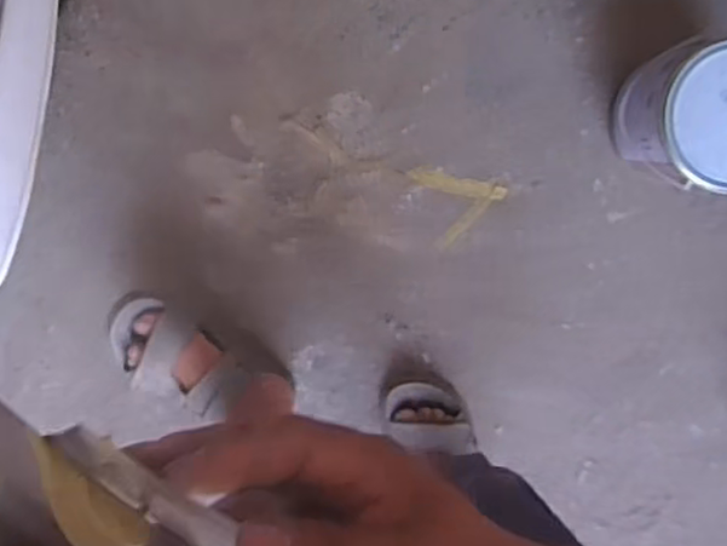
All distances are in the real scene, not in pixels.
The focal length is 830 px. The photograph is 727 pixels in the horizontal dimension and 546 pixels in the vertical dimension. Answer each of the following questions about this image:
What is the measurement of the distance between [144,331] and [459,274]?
391mm

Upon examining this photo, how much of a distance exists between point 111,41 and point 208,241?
0.27m

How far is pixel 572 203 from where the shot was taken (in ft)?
3.47

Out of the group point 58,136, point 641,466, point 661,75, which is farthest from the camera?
point 641,466

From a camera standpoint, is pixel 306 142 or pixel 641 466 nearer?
pixel 306 142

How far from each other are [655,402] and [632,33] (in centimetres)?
47.0

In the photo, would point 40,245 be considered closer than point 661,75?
No

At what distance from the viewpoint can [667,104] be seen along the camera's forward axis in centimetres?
87.9

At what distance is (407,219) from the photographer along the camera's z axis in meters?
1.04

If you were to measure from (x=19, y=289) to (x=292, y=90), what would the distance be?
1.378 ft

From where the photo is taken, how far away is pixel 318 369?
3.501 ft

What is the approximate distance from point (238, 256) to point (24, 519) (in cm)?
73.1

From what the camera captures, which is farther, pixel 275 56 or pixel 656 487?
pixel 656 487

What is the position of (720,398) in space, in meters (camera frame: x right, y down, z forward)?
(0.459, 0.160, 1.107)

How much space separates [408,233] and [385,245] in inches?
1.27

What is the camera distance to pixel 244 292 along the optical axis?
1.04 metres

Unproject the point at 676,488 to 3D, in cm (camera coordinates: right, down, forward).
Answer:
(40.9, 27.9, 112.9)

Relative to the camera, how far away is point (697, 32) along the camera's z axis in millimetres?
1006

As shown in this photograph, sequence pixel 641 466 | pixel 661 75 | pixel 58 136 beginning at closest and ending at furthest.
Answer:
pixel 661 75, pixel 58 136, pixel 641 466

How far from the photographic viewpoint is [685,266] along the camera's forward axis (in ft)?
3.52

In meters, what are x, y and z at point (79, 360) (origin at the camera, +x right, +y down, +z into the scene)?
(-0.359, 0.109, 1.052)

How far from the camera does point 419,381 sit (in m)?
1.06

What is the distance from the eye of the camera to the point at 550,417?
1101 millimetres
